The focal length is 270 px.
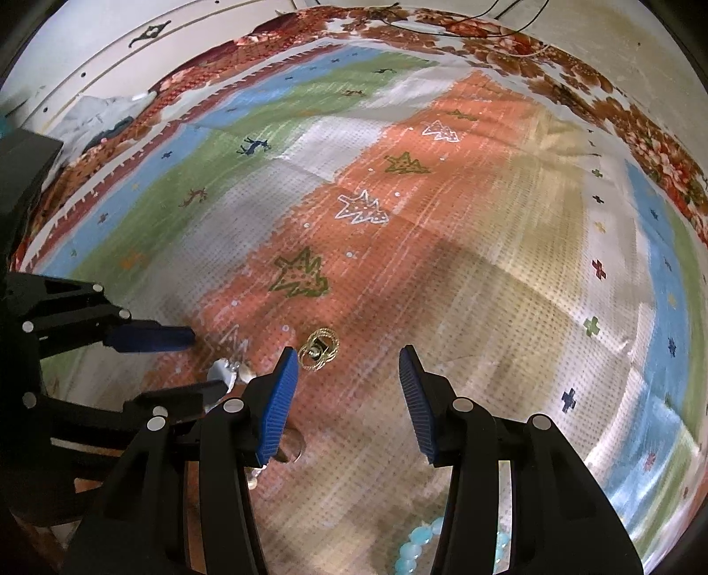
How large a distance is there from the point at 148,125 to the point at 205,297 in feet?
1.516

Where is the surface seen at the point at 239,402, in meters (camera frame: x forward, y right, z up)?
(0.076, -0.036, -0.036)

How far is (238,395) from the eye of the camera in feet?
0.446

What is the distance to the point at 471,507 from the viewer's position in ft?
0.133

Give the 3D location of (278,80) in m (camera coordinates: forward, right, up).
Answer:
(0.333, -0.120, 0.341)

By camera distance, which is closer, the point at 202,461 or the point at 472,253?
the point at 202,461

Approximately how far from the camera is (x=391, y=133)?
0.236 metres

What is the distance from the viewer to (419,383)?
9.1cm

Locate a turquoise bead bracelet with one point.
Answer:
(416, 553)

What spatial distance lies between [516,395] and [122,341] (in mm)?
220

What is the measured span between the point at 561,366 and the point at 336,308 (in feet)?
0.493

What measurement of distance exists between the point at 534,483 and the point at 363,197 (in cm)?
19.9

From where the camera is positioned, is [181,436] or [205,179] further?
[205,179]

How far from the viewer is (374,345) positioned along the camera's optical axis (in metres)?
0.148

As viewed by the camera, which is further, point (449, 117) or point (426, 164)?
point (449, 117)

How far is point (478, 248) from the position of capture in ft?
0.567

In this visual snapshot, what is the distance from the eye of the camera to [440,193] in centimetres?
19.8

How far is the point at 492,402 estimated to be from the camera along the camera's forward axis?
12.9cm
